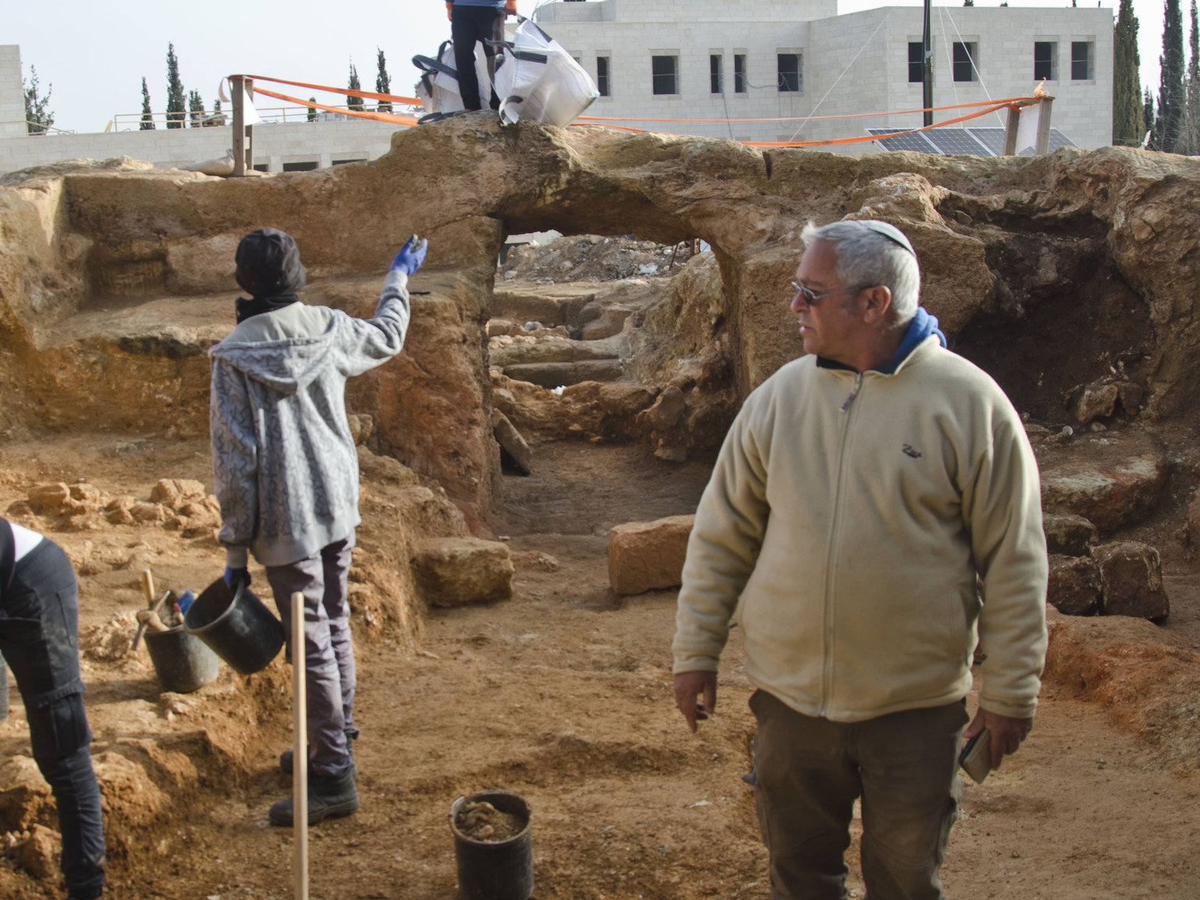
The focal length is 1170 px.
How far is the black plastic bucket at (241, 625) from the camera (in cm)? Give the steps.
Endpoints: (202, 591), (271, 660)
True size ~ 29.4 cm
Size in pixels = sqrt((271 - 202)**2 + (660 - 591)**2) = 98 px
Depth = focal length * true size / size in pixels = 1170 * 29.4 / 98 = 351.0 cm
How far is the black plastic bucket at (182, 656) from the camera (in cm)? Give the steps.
Endpoints: (151, 660), (219, 660)
True size ~ 24.3 cm
Size in pixels = 219 - 151 = 68 px
Depth = focal length * true size / size in pixels = 1170 * 24.3 / 68 = 418.1 cm
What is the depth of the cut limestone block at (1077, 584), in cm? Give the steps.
Endpoints: (1074, 556), (1074, 615)
True size ~ 29.4 cm
Size in pixels = 615 - 556 = 59 px
Depth = focal length * true size / size in pixels = 1170 * 29.4 / 59 = 583.0 cm
